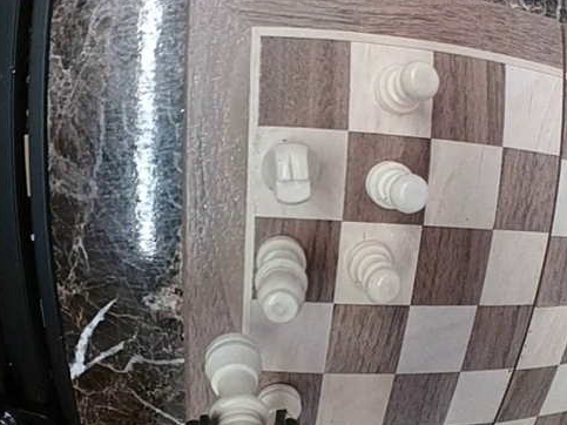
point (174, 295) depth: 17 cm
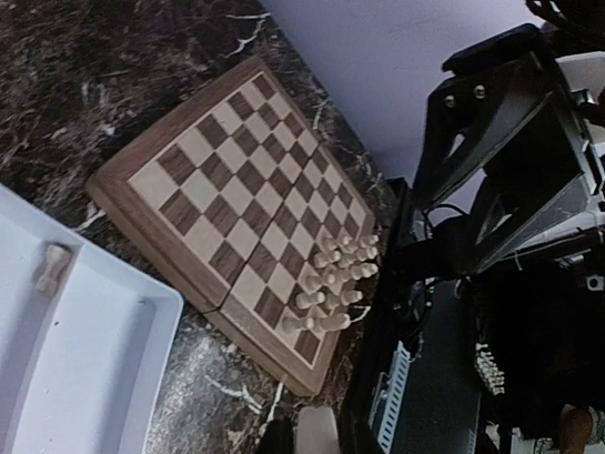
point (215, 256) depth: 31 cm
